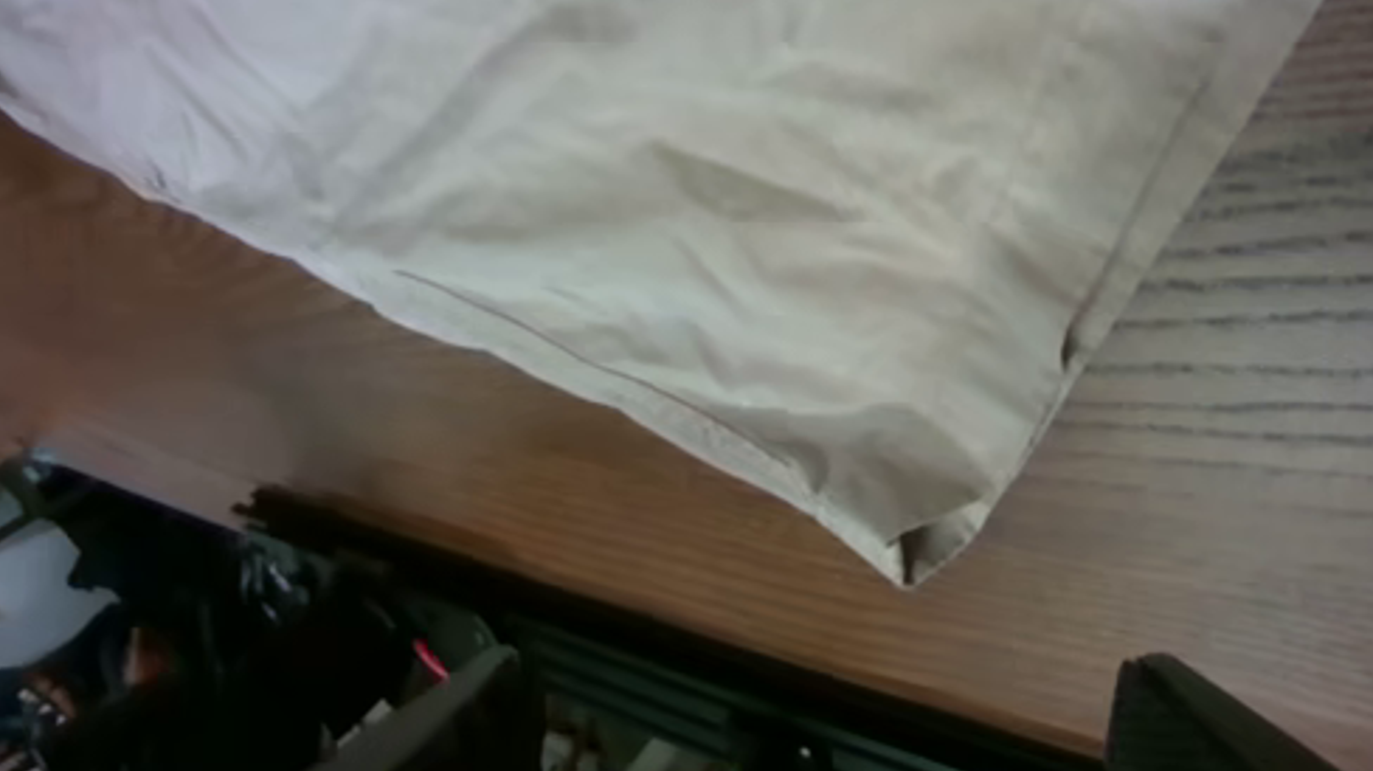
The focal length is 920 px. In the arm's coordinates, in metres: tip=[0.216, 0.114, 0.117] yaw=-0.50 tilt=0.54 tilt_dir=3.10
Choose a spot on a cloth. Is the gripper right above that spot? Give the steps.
Cloth: at (749, 133)
Going straight down, the gripper lands at: (1128, 197)
Error right in the picture ≈ -0.091 m
Error up in the picture ≈ -0.006 m (measured in the arm's xy plane; from this camera angle, the point appears above the landing spot)
Picture right, in the arm's axes = (cos(yaw), sin(yaw)) = (cos(-0.50), sin(-0.50)) = (0.878, -0.479)
Picture up, in the arm's axes = (-sin(yaw), cos(yaw)) = (0.479, 0.878)
Move = error right · picture right + error up · picture up = -0.091 · (0.878, -0.479) + (-0.006) · (0.479, 0.878) = (-0.083, 0.038) m
Goal = tip + move = (0.216, 0.114) + (-0.083, 0.038) = (0.133, 0.152) m
Distance to move = √((-0.083)² + 0.038²) = 0.091 m
Lined up (within 0.02 m)? 0.091 ≥ 0.02, so no
